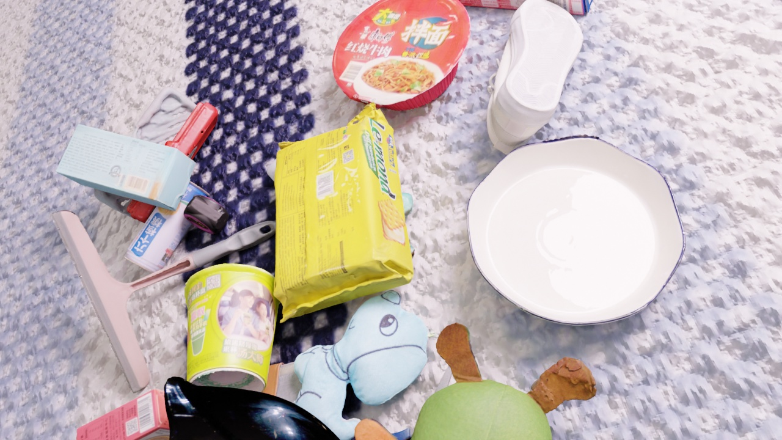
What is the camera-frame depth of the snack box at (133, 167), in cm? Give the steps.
Edges: (65, 150), (188, 184)
Actual span across the view ≈ 17.4 cm
Span in pixels = √((188 − 65)² + (184 − 150)²) = 128 px
Focal length ≈ 560 px
Depth = focal length × actual span / span in pixels = 560 × 17.4 / 128 = 76.1 cm
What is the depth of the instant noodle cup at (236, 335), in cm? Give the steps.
Edges: (230, 264), (230, 387)
Actual span across the view ≈ 13.6 cm
Span in pixels = 387 − 264 = 123 px
Depth = focal length × actual span / span in pixels = 560 × 13.6 / 123 = 61.9 cm
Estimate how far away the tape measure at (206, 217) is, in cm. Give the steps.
Edges: (189, 202), (225, 226)
Actual span across the view ≈ 5.9 cm
Span in pixels = √((225 − 189)² + (226 − 202)²) = 43 px
Depth = focal length × actual span / span in pixels = 560 × 5.9 / 43 = 76.8 cm
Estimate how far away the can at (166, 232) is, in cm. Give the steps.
Edges: (194, 183), (140, 267)
Actual span across the view ≈ 14.0 cm
Span in pixels = √((194 − 140)² + (267 − 183)²) = 100 px
Depth = focal length × actual span / span in pixels = 560 × 14.0 / 100 = 78.4 cm
